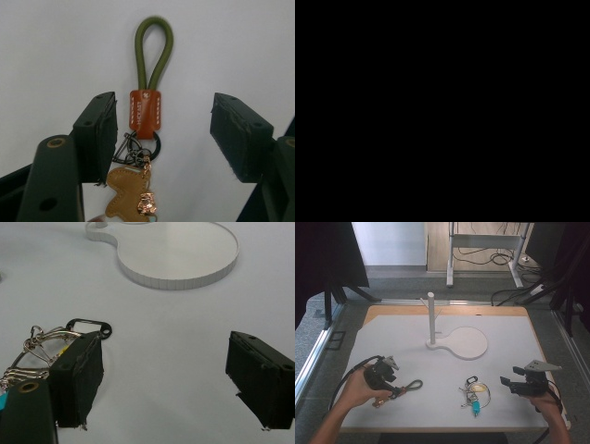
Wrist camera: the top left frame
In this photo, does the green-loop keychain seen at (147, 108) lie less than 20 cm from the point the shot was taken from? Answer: yes
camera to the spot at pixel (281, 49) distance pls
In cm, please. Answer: About 18.4 cm from the camera.
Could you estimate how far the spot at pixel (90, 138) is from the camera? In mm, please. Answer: The camera is 76 mm from the spot at pixel (90, 138).
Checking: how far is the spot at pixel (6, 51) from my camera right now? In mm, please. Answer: 169 mm.
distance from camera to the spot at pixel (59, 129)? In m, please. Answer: 0.166 m.
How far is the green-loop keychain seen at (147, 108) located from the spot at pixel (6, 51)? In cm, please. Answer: I get 12.8 cm.
